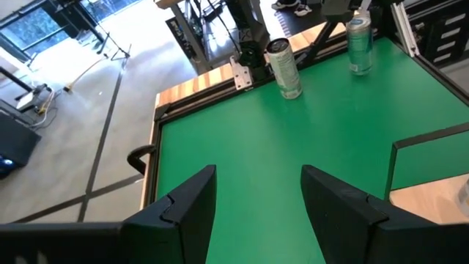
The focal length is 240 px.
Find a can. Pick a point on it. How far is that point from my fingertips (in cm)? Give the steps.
Where the fingertips would meet: pixel (258, 175), depth ~ 11.0 cm
Can: pixel (282, 63), depth ~ 55.5 cm
Ahead = object depth - fingertip depth = 55.5 - 11.0 = 44.5 cm
Right of the fingertips ~ 9.7 cm
Down from the fingertips ~ -18.5 cm
Distance = sqrt(ahead**2 + right**2 + down**2) = sqrt(44.5**2 + 9.7**2 + (-18.5)**2) = 49.2 cm
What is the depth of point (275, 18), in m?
2.432
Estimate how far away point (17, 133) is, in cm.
275.9
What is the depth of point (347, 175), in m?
0.467
